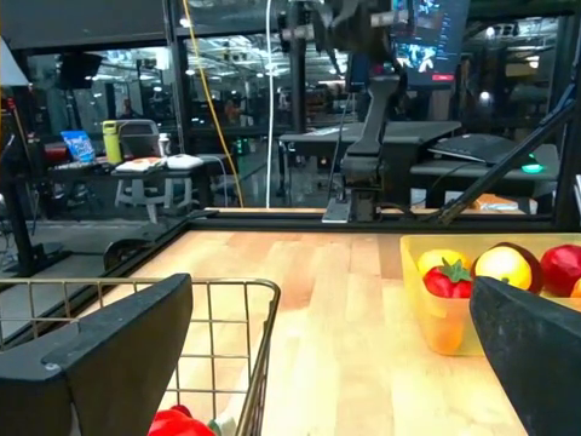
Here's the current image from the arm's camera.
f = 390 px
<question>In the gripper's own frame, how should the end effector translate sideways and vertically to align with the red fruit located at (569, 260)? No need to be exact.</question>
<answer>The in-plane displacement from the gripper axis to the red fruit located at (569, 260) amounts to 10 inches to the right and 5 inches down.</answer>
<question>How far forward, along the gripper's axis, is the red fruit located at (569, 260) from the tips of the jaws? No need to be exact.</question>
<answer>In the gripper's forward direction, the gap from the tips to the red fruit located at (569, 260) measures 10 inches.</answer>
